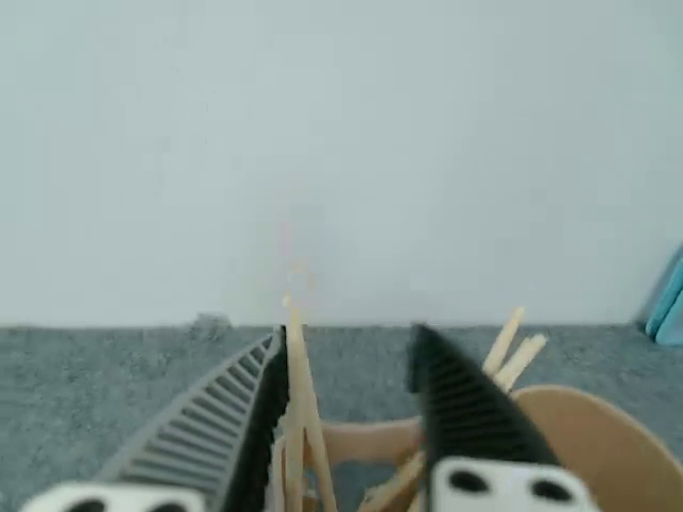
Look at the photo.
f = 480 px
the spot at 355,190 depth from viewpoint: 36 centimetres.
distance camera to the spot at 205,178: 34 centimetres.
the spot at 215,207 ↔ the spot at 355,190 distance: 11 centimetres.
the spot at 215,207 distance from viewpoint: 35 centimetres.
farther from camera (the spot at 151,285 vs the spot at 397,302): The spot at 397,302.
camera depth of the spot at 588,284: 48 centimetres.
